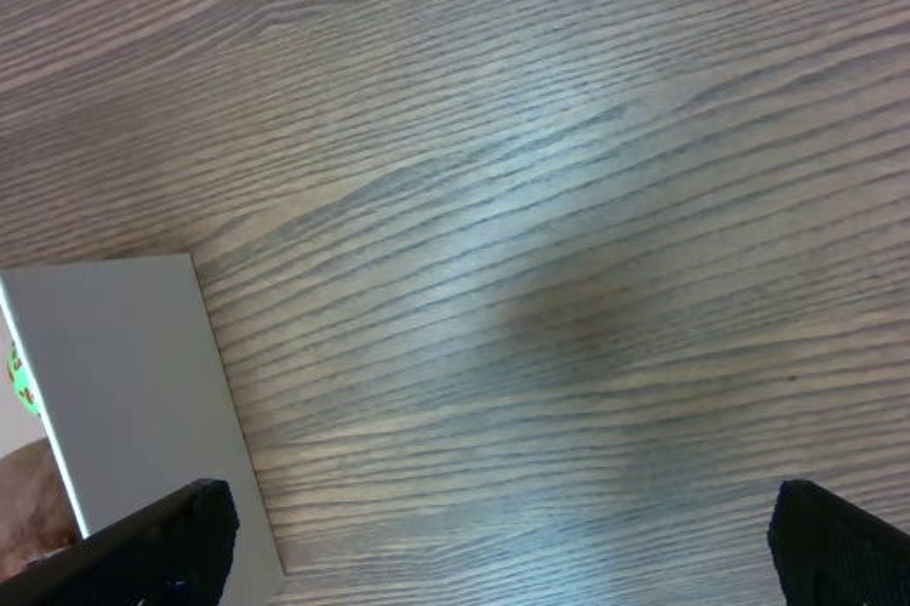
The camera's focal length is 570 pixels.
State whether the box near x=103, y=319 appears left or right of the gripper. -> left
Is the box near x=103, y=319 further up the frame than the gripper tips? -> yes
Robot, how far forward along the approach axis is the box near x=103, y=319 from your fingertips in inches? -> around 5 inches
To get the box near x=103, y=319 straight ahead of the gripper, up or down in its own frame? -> down
